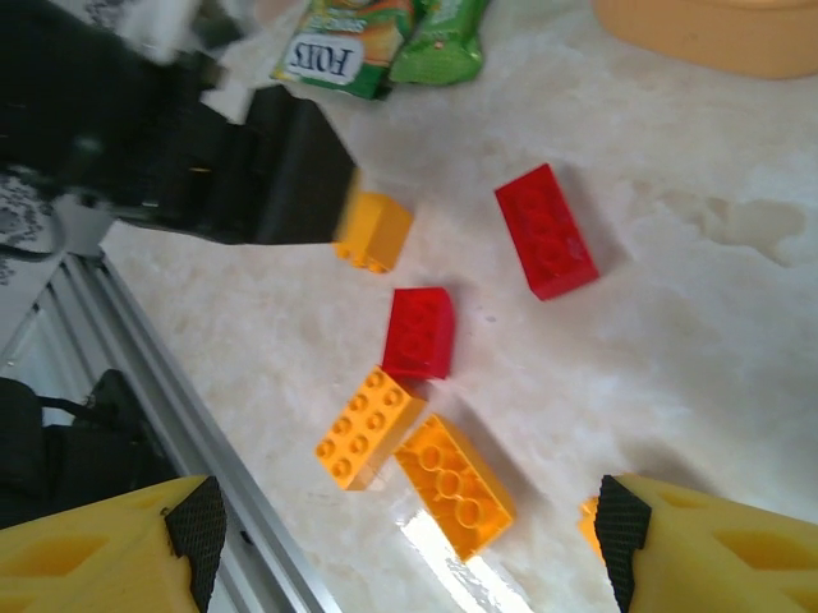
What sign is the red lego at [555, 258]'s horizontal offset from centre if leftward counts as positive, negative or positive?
negative

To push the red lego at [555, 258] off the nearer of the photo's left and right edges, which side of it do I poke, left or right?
left

